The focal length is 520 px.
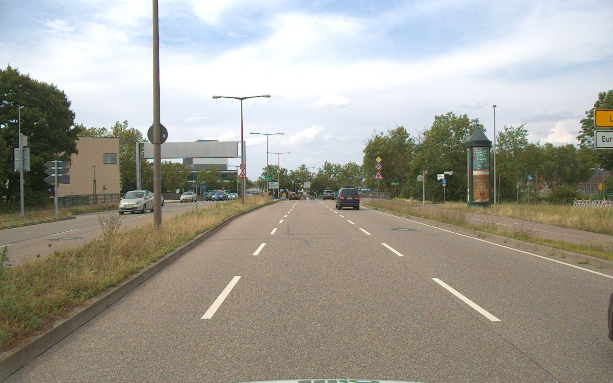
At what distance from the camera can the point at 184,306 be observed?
22.0 ft

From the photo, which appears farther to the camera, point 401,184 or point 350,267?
point 401,184

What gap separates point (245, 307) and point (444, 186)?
60.1 metres

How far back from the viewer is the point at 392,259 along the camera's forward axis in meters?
11.5

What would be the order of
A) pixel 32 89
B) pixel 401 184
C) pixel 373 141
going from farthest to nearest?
pixel 401 184, pixel 373 141, pixel 32 89

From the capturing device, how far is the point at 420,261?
11.2 m

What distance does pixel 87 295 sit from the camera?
21.1 ft

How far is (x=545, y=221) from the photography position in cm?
2309

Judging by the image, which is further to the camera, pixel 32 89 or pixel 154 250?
pixel 32 89

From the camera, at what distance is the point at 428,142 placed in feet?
212

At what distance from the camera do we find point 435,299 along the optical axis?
729 cm

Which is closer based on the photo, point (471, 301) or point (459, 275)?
point (471, 301)

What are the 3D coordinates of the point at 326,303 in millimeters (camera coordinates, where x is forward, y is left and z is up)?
(7104, -204, -1508)

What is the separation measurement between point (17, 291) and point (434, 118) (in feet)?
208

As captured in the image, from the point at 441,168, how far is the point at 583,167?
15.5m

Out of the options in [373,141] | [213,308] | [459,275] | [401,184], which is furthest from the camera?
[401,184]

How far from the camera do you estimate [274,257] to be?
11.7 m

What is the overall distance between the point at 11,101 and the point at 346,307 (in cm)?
5401

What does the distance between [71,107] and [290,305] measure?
5088 centimetres

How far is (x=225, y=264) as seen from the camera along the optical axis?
34.7 feet

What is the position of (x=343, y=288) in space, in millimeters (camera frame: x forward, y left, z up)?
(8146, -497, -1504)

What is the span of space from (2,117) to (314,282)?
49.7 m

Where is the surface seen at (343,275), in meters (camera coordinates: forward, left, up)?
(9.36, -0.57, -1.51)
